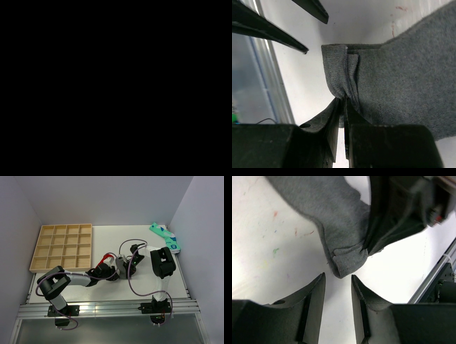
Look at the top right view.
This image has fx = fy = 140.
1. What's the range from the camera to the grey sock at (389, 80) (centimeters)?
Around 11.5 centimeters.
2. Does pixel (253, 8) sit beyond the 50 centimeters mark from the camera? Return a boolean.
false
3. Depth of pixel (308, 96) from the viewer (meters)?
Estimated at 0.217 meters.
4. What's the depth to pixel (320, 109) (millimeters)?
That's 205 millimeters.
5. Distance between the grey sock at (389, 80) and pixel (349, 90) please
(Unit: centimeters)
My estimate is 4.1 centimeters.
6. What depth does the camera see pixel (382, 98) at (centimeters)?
The camera is 12.2 centimeters from pixel (382, 98).
